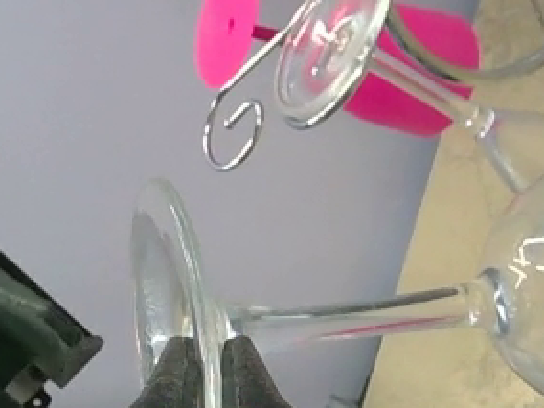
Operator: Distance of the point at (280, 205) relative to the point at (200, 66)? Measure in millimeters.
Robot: 343mm
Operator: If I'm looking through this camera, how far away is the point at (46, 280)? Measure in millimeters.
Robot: 728mm
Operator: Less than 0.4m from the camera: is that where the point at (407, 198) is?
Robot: No
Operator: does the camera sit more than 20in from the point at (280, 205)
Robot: Yes
